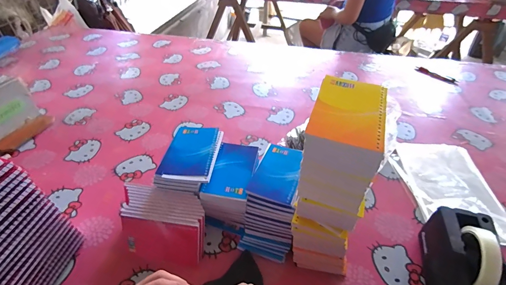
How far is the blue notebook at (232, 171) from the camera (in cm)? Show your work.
Edge pixels: (200, 198), (257, 147)
Real size ≈ 14.4 cm
Size in the image = √((257 - 200)² + (198 - 147)²) = 76 px
Focal length ≈ 280 px
Distance = focal length · real size / size in the image = 280 · 14.4 / 76 = 53.1 cm
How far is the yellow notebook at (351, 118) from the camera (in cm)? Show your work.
Edge pixels: (315, 103), (385, 120)
Real size ≈ 8.5 cm
Size in the image = √((385 - 315)² + (120 - 103)²) = 72 px
Distance = focal length · real size / size in the image = 280 · 8.5 / 72 = 33.1 cm
